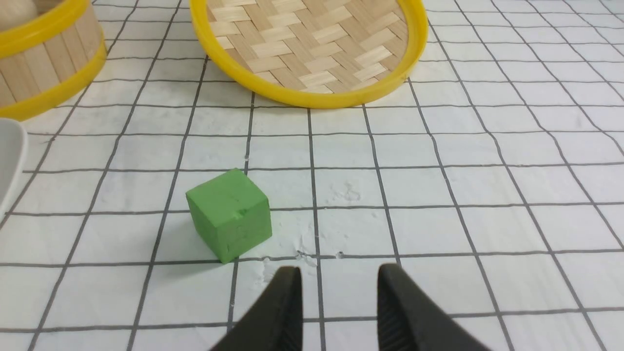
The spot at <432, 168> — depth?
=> Around 12.7 inches
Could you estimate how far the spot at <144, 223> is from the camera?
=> Around 10.9 inches
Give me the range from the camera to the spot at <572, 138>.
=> Around 13.9 inches
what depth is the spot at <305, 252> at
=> Around 10.4 inches
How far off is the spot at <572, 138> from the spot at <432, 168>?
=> Around 4.9 inches
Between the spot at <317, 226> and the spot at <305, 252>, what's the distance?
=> Around 0.9 inches
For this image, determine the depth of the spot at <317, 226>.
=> Around 11.0 inches
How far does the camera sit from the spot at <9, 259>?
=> Around 10.0 inches
